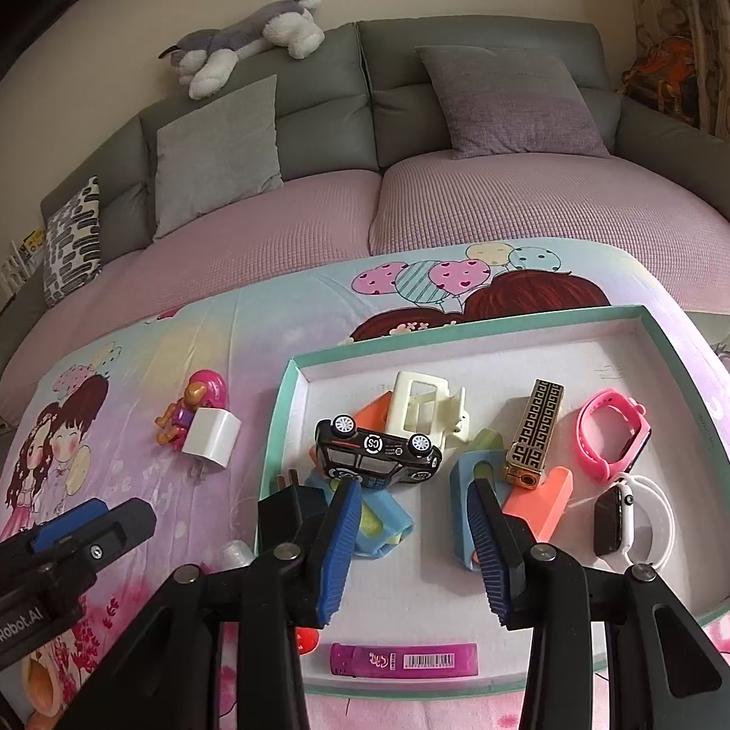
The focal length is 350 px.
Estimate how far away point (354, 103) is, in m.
0.693
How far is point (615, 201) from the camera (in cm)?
44.0
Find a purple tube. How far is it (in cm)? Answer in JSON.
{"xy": [449, 660], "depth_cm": 14.1}
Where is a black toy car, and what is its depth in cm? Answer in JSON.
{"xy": [377, 460], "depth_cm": 18.2}
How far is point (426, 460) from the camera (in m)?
0.189
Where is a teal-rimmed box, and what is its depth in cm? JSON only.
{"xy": [543, 320], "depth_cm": 24.2}
